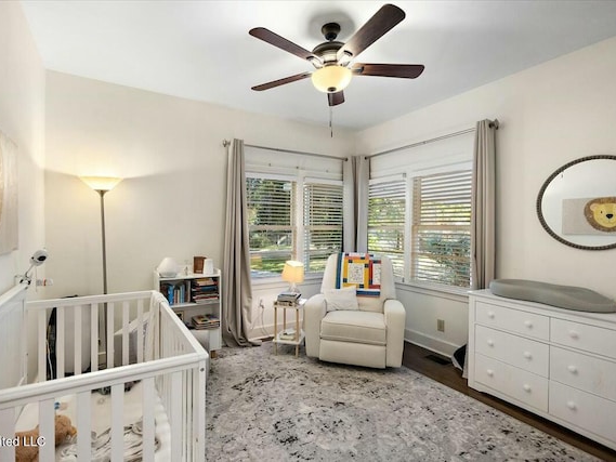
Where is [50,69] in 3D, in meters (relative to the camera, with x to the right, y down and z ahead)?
(-2.15, -1.35, 2.66)

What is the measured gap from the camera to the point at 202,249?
3430 mm

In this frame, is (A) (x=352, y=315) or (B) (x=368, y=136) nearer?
(A) (x=352, y=315)

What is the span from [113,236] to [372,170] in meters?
3.07

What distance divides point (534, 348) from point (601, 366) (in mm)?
348

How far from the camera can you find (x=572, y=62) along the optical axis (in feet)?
8.21

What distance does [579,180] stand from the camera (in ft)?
8.06

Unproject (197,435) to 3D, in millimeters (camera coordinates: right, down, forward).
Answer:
(-423, 779, 1232)

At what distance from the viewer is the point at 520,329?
2351 millimetres

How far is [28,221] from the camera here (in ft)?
7.03

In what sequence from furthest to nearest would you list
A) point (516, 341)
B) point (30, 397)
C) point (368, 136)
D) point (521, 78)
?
1. point (368, 136)
2. point (521, 78)
3. point (516, 341)
4. point (30, 397)

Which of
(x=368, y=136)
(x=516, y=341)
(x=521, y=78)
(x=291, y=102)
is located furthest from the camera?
(x=368, y=136)

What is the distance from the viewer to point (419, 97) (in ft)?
10.9

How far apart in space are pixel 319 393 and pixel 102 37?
2.99m

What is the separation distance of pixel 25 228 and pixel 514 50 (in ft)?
11.8

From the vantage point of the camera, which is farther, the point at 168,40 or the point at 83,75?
the point at 83,75

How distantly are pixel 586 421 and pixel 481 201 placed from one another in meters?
1.70

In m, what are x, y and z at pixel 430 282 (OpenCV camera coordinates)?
(1.31, 0.56, 3.58)

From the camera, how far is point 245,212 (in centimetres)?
350

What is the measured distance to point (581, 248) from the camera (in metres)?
2.45

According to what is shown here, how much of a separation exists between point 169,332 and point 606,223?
2.91m

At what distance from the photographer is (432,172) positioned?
139 inches

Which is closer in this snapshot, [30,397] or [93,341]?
[30,397]
